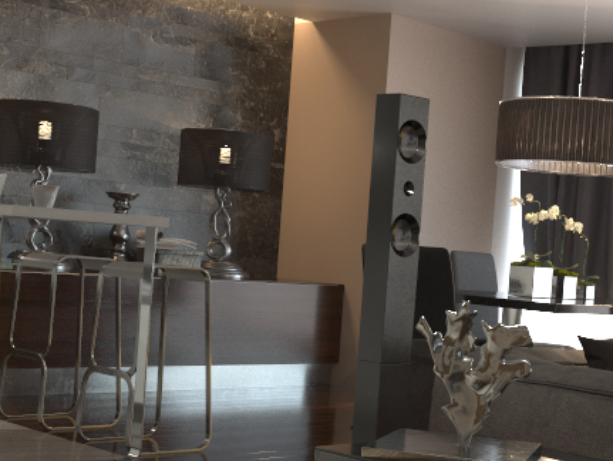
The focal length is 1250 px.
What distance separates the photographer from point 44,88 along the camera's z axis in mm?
7711

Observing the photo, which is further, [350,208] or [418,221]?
[350,208]

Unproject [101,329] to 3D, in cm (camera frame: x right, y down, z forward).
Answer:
(-116, 56, 720)

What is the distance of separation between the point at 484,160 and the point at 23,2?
343 centimetres

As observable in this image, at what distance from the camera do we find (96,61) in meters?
7.94

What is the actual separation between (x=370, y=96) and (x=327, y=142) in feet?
1.62

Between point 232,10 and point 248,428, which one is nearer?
point 248,428

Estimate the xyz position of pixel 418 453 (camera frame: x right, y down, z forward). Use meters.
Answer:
(0.20, 0.39, 2.17)

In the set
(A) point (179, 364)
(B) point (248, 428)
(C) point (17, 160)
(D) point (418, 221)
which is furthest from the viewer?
(A) point (179, 364)

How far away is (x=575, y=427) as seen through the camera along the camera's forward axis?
2648 mm

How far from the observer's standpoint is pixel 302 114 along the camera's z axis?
29.1 feet

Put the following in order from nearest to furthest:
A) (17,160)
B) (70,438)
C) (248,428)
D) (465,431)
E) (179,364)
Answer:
(465,431), (70,438), (248,428), (17,160), (179,364)

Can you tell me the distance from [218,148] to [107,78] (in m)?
0.82

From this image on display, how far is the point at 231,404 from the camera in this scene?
23.3 ft

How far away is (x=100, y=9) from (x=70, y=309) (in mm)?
2015

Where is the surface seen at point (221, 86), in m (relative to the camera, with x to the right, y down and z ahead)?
(-0.57, -0.97, 8.59)

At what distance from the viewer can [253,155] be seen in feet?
26.3

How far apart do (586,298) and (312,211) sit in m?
2.88

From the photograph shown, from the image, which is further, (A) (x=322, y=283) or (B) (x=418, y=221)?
(A) (x=322, y=283)

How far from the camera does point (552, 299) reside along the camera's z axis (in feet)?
19.3

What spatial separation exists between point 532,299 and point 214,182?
2.84 m

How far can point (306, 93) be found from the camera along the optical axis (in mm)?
8862

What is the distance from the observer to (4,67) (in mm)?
7533
